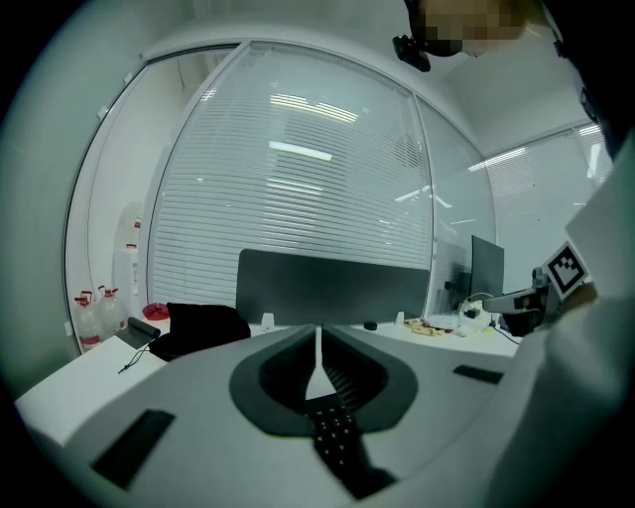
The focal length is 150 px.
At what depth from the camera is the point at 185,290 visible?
393mm

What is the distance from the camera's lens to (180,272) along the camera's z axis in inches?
15.35

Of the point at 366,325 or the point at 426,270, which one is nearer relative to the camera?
the point at 366,325

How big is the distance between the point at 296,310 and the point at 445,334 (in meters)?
0.594

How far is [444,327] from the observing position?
0.473m

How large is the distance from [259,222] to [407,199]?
657 millimetres

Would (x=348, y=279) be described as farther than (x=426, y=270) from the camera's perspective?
No

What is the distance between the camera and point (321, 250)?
0.522m

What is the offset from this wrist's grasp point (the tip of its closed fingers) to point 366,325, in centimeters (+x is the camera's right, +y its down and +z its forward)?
(17.6, 22.8, 41.0)

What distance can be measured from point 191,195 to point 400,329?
91.0 cm

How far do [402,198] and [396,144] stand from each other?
0.317 metres

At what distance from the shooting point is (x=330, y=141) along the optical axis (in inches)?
21.17

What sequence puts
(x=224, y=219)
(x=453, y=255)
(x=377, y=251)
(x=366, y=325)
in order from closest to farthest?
(x=224, y=219)
(x=366, y=325)
(x=377, y=251)
(x=453, y=255)

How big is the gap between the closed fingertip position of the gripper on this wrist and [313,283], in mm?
368

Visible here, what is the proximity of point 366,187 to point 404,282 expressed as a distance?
428mm

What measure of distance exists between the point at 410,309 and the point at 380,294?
20.3 cm

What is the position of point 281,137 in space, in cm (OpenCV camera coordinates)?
(-14.2, -44.4, 48.5)

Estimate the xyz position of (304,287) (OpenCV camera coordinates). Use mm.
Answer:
(-45, 112, 467)

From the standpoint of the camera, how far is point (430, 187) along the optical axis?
683mm

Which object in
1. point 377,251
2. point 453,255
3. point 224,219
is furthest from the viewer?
point 453,255

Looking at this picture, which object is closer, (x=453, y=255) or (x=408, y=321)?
(x=408, y=321)

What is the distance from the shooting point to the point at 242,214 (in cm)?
45.1

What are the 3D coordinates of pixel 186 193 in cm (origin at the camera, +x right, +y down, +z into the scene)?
(-45.3, -20.0, 39.4)

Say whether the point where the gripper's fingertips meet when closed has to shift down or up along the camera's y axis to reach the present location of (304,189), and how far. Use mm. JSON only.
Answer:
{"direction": "up", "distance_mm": 279}

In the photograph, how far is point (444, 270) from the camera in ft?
2.293

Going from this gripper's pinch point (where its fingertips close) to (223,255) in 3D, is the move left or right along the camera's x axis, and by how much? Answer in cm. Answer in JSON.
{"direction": "left", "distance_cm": 31.1}

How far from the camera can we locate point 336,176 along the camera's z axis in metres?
0.541
